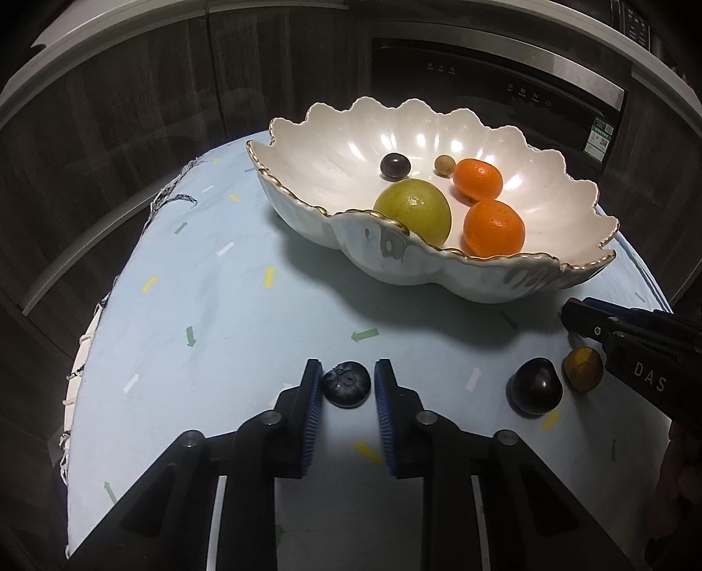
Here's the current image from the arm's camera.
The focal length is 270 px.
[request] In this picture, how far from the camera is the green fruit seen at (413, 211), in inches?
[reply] It's about 5.3 in away.
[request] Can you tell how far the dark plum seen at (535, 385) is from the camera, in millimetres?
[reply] 99 mm or so.
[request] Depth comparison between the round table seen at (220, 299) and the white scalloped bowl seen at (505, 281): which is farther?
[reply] The round table.
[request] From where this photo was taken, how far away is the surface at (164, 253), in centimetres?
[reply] Maybe 17.9 cm.
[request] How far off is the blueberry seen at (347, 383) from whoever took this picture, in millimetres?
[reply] 114 mm, roughly.
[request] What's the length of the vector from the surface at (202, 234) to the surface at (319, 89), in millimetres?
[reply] Just about 551 mm.
